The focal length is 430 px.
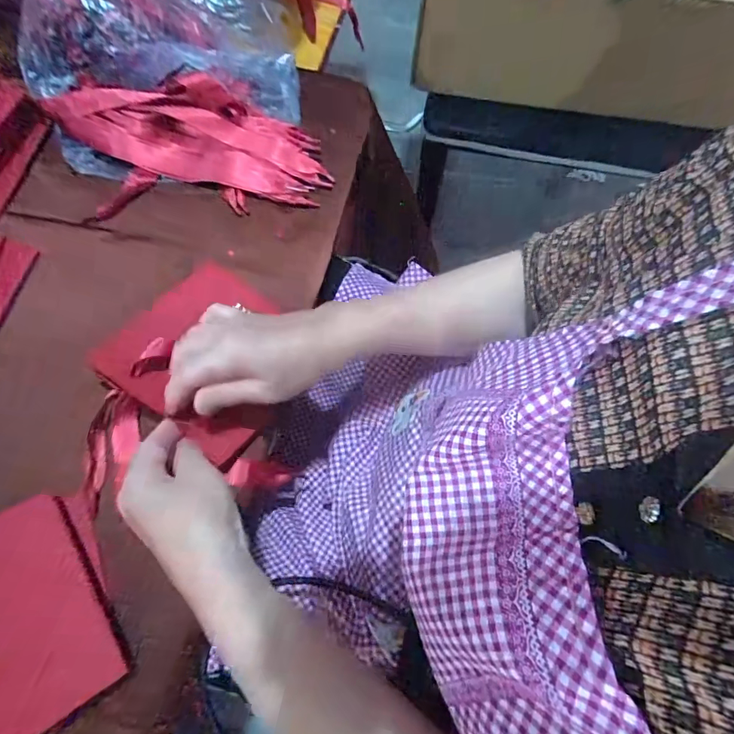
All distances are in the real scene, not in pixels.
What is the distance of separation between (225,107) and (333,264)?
19.7 centimetres

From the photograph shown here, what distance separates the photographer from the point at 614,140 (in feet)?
1.893

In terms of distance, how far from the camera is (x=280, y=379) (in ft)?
1.025

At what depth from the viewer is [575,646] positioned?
0.502ft

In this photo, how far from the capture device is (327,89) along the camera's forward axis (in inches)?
21.13

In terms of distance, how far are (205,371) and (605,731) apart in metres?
0.274

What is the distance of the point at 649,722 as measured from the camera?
0.446ft

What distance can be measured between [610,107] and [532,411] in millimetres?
552

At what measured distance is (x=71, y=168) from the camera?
449 millimetres

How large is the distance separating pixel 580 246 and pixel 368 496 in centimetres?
24.9

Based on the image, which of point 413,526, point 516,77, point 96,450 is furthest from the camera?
point 516,77

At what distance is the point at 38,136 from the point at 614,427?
626 mm

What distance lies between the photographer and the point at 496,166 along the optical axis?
2.084 ft

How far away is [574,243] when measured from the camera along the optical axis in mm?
307

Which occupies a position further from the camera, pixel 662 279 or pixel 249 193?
pixel 249 193

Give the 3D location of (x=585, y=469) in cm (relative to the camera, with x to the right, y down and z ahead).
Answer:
(10.0, 4.7, 19.7)

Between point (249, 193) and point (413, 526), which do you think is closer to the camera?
point (413, 526)

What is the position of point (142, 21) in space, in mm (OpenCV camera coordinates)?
(-238, -366, 457)

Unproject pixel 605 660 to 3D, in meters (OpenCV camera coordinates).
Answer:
(0.079, 0.097, 0.143)

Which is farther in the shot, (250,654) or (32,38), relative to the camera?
(32,38)

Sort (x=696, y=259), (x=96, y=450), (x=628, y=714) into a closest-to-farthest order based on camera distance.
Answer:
(x=628, y=714), (x=696, y=259), (x=96, y=450)

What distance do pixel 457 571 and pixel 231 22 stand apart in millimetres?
590

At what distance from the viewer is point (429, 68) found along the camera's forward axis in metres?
0.522
